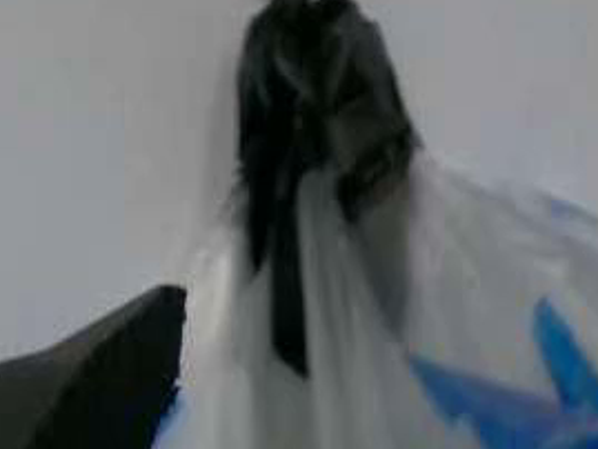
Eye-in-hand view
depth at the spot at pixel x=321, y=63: 28.6 cm.
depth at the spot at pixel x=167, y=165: 28.8 cm.
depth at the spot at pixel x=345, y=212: 28.8 cm.
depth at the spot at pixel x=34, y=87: 26.5 cm.
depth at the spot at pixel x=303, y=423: 30.6 cm.
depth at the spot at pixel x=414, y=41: 34.0 cm.
